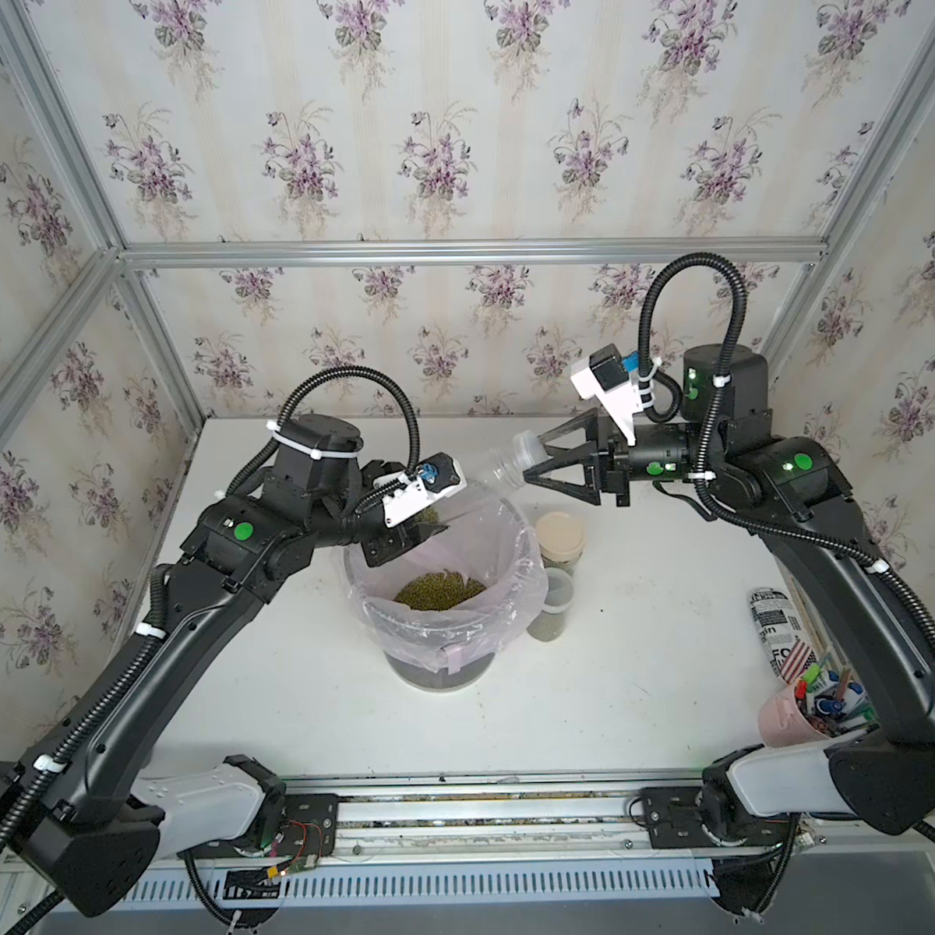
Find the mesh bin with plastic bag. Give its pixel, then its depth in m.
(441, 609), 0.661 m
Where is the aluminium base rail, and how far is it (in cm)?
(503, 843), 73.8 cm
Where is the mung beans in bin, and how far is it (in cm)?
(435, 591), 93.3 cm
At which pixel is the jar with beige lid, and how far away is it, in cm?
(562, 544), 85.6 cm
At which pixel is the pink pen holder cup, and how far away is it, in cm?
(782, 721), 76.3 cm
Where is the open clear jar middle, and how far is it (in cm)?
(548, 626), 90.3 cm
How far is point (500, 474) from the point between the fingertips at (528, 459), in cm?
3.8
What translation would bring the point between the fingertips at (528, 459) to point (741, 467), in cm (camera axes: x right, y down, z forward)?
16.4, 1.0, -12.6
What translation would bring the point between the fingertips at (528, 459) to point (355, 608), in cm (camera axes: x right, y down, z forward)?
-19.5, 17.5, 6.2
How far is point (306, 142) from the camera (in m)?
0.865
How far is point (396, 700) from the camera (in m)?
0.866
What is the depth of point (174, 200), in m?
0.915
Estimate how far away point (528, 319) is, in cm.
111.2
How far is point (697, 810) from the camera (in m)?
0.751
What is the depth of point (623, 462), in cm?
52.9
